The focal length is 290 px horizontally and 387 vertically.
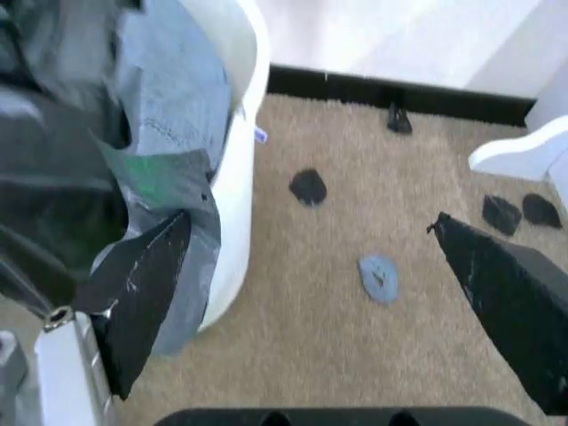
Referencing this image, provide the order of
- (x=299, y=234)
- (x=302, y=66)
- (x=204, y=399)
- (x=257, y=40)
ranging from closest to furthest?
1. (x=257, y=40)
2. (x=204, y=399)
3. (x=299, y=234)
4. (x=302, y=66)

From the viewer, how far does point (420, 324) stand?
43.2 centimetres

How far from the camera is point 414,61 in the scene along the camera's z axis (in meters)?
0.560

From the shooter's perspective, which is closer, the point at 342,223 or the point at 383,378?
the point at 383,378

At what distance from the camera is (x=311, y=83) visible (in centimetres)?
61.0

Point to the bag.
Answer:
(62, 177)

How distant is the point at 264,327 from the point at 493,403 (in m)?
0.319

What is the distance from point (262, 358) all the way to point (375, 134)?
0.404m

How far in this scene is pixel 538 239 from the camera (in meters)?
0.505

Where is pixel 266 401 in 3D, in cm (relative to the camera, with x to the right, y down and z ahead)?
(-1.9, 17.9, 36.9)

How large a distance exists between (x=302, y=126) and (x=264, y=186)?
0.140 metres

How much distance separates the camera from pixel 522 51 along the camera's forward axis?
52.8 centimetres

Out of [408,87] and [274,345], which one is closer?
[274,345]

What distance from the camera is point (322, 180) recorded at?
0.533 m

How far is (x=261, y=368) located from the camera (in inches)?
15.21

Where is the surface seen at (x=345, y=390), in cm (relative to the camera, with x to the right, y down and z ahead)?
(8.5, 17.5, 38.2)

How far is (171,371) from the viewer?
378 millimetres

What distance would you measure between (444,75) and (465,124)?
0.366 feet
